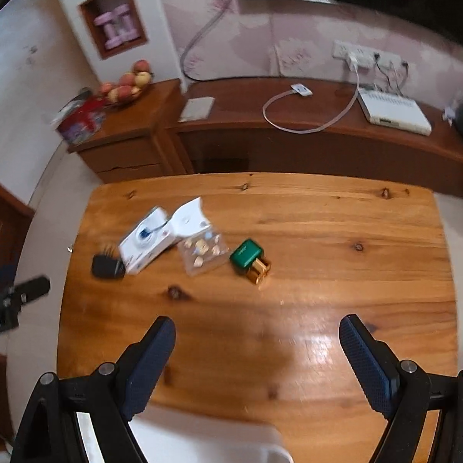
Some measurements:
the green perfume bottle located at <249, 260> width, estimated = 47 millimetres
the green perfume bottle located at <249, 260> z distance from camera = 271 millimetres
